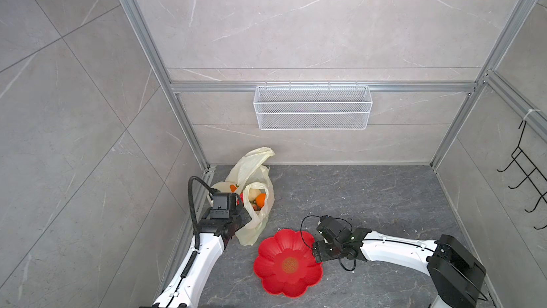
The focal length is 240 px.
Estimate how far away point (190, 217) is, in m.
0.561
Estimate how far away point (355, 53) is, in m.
0.849
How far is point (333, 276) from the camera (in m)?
0.875
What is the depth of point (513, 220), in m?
0.818
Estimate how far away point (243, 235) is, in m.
0.912
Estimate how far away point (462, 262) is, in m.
0.484
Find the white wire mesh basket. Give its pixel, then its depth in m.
(272, 110), 0.899 m
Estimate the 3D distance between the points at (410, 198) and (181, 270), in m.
0.956
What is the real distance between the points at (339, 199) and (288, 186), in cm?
24.9
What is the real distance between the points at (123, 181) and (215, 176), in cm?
47.5
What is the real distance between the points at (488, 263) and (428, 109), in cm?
65.8
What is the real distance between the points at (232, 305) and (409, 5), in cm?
112.0
